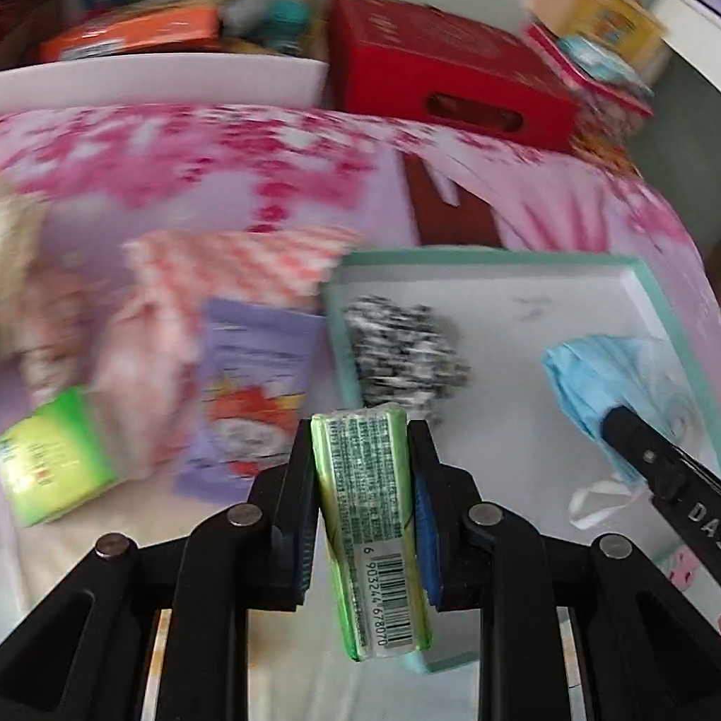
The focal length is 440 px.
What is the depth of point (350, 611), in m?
0.087
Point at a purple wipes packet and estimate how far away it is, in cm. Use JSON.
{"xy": [255, 367], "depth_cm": 21.2}
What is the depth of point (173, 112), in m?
0.342
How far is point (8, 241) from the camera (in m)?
0.156
